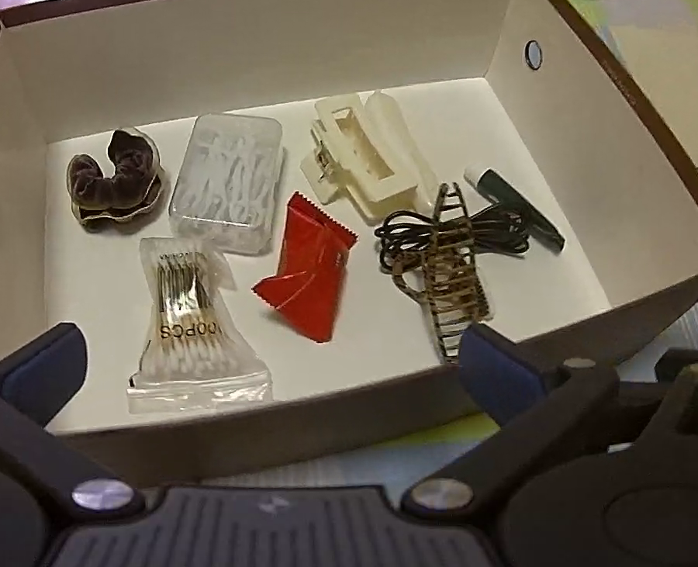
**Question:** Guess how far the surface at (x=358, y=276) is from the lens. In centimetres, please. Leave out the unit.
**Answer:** 33.9

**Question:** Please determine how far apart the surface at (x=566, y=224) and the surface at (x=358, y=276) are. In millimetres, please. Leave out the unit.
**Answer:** 149

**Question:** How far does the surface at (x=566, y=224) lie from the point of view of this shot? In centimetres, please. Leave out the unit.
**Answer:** 37.1

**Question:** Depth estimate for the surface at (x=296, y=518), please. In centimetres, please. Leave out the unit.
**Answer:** 6.2

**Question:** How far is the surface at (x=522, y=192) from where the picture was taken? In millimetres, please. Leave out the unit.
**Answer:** 381

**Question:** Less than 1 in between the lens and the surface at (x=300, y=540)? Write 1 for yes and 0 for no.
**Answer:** 0

